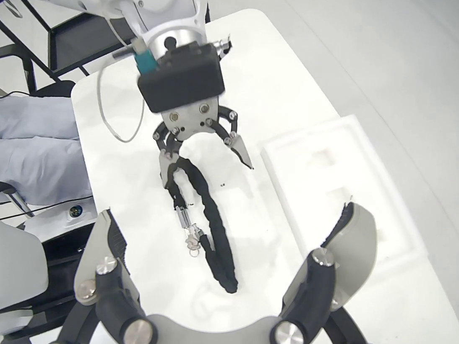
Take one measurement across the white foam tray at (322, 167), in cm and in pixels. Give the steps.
Actual span: about 21.7 cm
Edges: (289, 223), (392, 181)
Span in the image = sqrt((392 - 289)^2 + (223 - 181)^2) = 111 px
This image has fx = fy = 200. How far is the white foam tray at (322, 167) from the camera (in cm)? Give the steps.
Depth = focal length * actual span / span in the image = 200 * 21.7 / 111 = 39.1 cm
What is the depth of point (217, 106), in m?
0.244
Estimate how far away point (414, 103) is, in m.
1.063
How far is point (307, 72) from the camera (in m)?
0.486
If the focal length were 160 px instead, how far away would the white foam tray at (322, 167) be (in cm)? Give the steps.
Depth = focal length * actual span / span in the image = 160 * 21.7 / 111 = 31.3 cm
